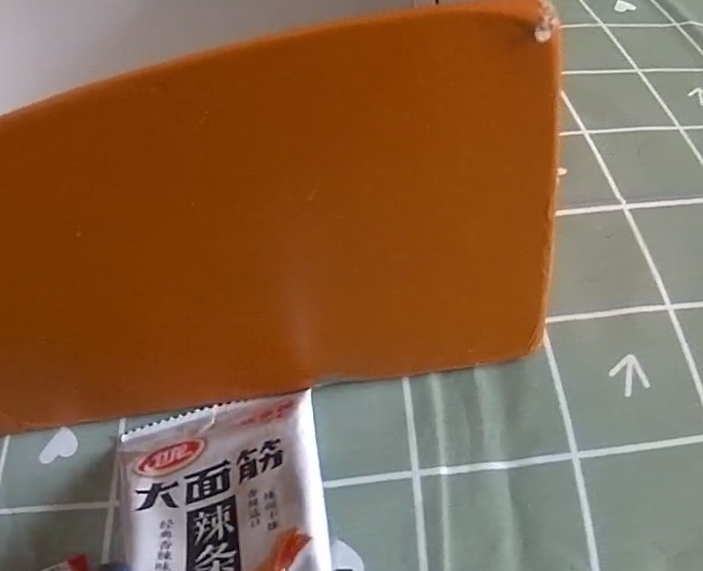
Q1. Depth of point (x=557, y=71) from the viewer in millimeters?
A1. The depth is 136 millimetres.

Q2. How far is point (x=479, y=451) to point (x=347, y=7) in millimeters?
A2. 238 millimetres or so.

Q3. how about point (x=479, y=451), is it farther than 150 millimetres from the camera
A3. Yes.

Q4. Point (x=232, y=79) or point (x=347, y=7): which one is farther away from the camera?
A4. I think point (x=347, y=7).

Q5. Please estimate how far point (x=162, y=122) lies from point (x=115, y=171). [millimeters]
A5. Around 17 millimetres, point to point.

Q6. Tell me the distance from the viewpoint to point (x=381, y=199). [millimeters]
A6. I'd estimate 158 millimetres.

